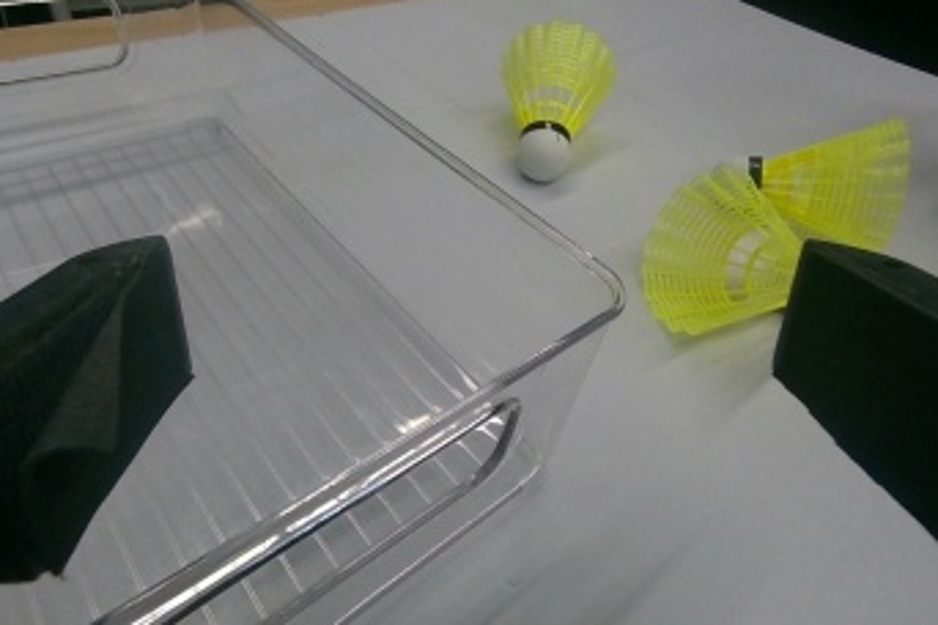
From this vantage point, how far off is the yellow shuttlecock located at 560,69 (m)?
0.309 metres

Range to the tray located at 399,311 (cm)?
23.2 centimetres

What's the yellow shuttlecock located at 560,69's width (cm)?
5.2 centimetres

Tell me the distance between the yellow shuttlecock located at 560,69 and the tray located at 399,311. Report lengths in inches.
6.5 inches

